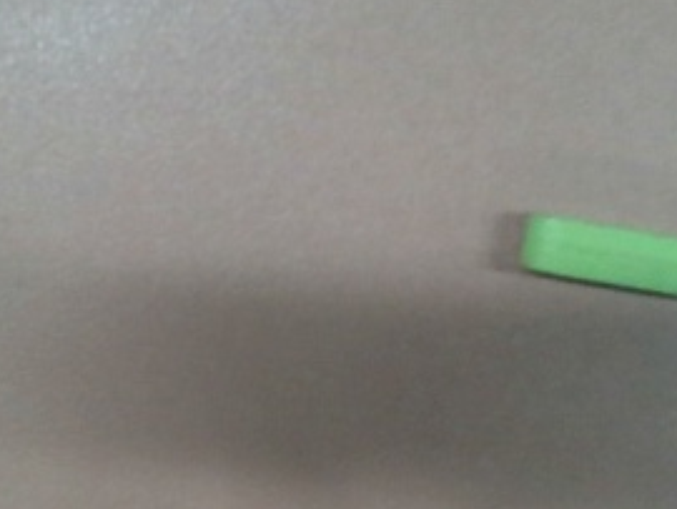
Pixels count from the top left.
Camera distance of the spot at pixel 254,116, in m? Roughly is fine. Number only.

0.15

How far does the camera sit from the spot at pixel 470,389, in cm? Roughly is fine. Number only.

16

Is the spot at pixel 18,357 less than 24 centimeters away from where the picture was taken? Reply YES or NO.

YES

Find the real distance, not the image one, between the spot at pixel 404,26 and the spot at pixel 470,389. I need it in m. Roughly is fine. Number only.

0.06

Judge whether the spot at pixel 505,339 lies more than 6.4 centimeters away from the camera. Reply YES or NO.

YES

